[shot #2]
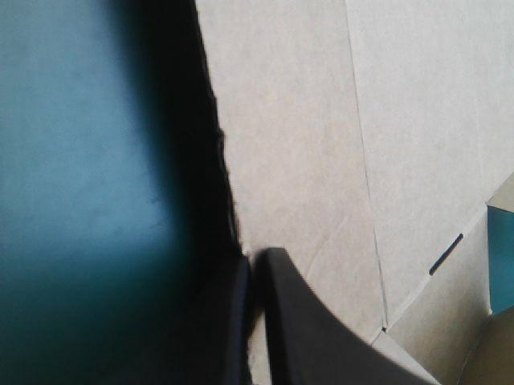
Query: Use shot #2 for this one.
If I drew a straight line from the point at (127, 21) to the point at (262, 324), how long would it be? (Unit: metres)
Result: Looks like 0.089m.
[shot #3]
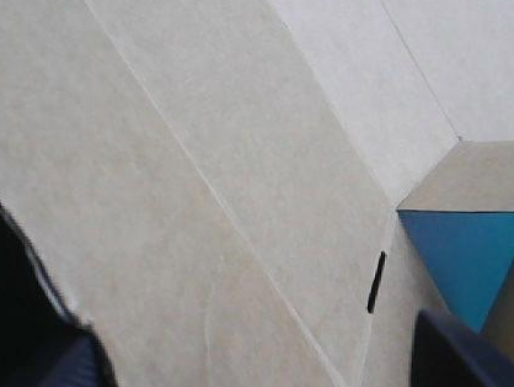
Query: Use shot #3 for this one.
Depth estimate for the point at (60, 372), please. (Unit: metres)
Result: I'd say 0.093m.
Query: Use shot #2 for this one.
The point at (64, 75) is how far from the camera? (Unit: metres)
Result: I'd say 0.089m.
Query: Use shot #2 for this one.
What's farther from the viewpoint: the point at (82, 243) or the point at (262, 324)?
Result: The point at (262, 324) is further away.
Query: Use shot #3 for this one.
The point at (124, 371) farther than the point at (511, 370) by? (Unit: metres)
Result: The point at (124, 371) is 0.026m farther back.
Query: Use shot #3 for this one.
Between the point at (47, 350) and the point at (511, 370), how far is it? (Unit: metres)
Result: ~0.073m
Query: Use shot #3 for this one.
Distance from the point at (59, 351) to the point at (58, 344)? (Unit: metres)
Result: 0.004m or so.
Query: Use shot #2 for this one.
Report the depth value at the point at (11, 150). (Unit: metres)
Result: The depth is 0.082m.
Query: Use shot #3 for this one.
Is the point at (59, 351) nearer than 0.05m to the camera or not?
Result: no
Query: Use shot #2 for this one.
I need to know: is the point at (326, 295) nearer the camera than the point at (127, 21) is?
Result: no
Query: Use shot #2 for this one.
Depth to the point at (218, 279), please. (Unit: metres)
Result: 0.095m from the camera.
